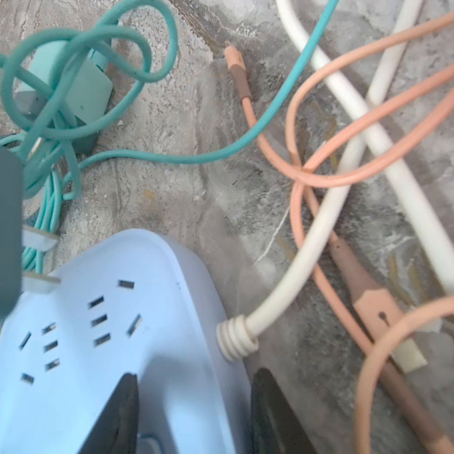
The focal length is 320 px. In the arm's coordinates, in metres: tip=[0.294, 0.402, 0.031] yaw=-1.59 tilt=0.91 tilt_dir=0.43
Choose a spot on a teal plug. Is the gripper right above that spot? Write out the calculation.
Teal plug: pixel (85, 105)
Where the gripper would land: (183, 390)
Gap right in the image ≈ -0.068 m
Gap up in the image ≈ 0.125 m
Image right, in the arm's axes = (cos(yaw), sin(yaw)) = (cos(-1.59), sin(-1.59)) = (-0.019, -1.000)
Image up, in the arm's axes = (-sin(yaw), cos(yaw)) = (1.000, -0.019)
Move = gap right * image right + gap up * image up = -0.068 * (-0.019, -1.000) + 0.125 * (1.000, -0.019) = (0.126, 0.066) m
Goal = tip + move = (0.294, 0.402) + (0.126, 0.066) = (0.420, 0.468) m
Length of the move = sqrt(0.126^2 + 0.066^2) = 0.142 m
Lined up (within 0.02 m)? 0.142 >= 0.02, so no
